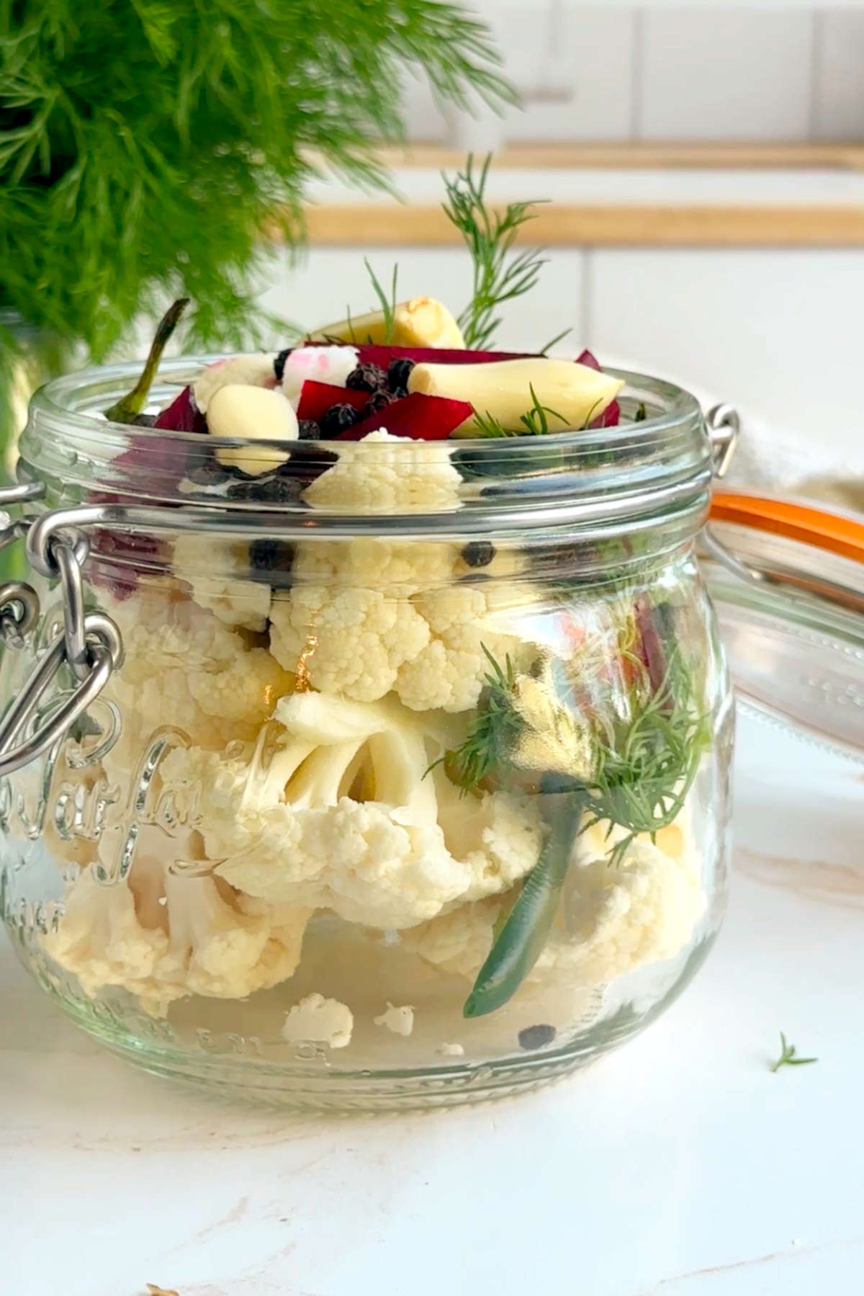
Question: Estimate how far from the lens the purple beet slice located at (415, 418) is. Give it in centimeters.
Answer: 33.6 cm.

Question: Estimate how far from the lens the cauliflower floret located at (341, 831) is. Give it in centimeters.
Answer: 31.7 cm.

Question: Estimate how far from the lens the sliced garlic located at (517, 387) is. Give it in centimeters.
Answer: 34.4 cm.

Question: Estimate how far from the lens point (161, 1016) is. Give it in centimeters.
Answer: 33.8 cm.

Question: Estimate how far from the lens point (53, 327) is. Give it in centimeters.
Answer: 43.9 cm.

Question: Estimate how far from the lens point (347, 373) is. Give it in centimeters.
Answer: 35.6 cm.

